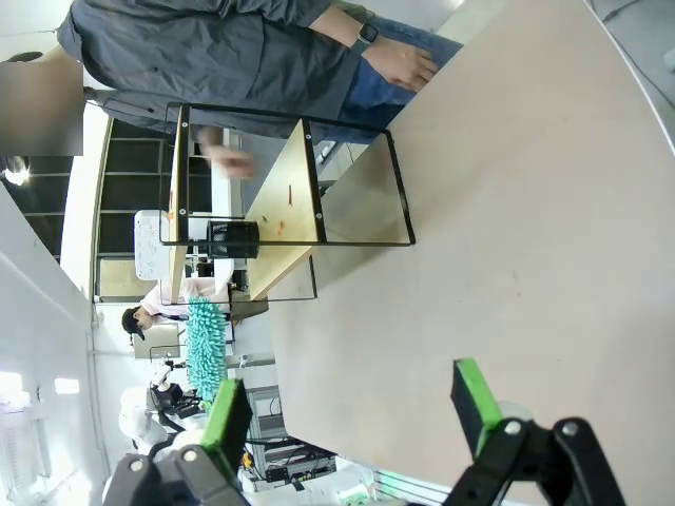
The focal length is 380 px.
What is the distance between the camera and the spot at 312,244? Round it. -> around 50 cm
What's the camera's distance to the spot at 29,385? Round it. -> around 250 cm
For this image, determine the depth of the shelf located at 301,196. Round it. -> around 54 cm
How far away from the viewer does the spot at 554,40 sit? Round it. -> around 32 cm
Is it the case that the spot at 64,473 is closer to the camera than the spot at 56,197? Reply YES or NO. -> YES
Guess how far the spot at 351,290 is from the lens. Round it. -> around 75 cm
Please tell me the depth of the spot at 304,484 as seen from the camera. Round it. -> around 95 cm
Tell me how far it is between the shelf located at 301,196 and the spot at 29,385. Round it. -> around 362 cm
